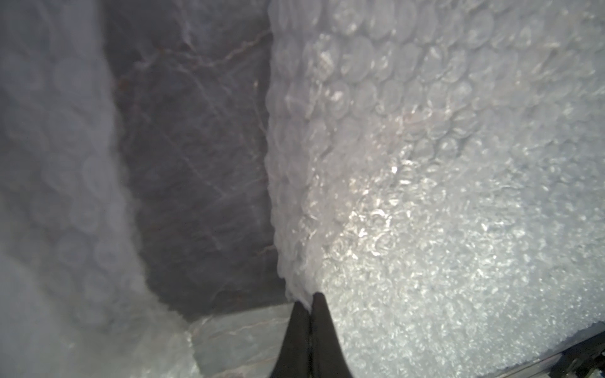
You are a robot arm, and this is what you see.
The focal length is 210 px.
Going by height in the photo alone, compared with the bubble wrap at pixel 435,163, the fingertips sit lower.
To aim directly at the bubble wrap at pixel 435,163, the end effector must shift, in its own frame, up.
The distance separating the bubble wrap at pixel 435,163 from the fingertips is 8.0 centimetres.
